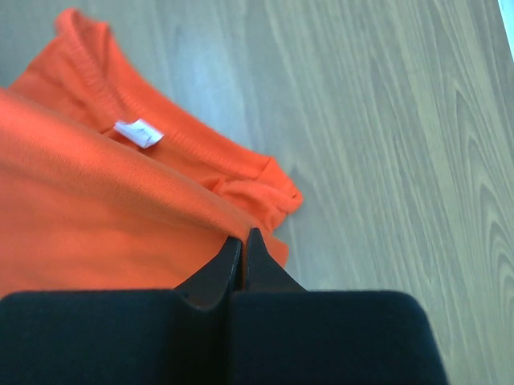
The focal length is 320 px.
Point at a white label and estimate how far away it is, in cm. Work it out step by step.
Pixel: (138, 131)
Opposite edges: (125, 122), (155, 142)
Size in the image = √((155 - 125)² + (142 - 122)²) = 36 px
True size ≈ 2.9 cm
Depth = focal length × true size / size in the image = 320 × 2.9 / 36 = 25.8 cm
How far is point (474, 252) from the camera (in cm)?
28.8
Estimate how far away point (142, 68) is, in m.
0.265
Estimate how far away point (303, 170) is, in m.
0.275
